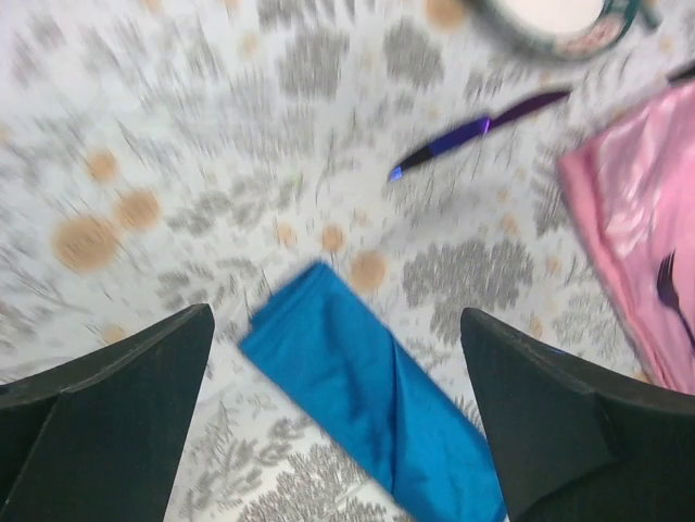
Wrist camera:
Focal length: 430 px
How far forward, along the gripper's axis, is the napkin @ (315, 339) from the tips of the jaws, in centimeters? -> ~7.7 cm
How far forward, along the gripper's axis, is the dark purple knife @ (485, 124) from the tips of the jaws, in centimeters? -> ~26.3 cm
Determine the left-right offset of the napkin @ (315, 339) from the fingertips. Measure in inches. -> Left: 0.6 in
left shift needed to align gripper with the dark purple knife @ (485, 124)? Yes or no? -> No
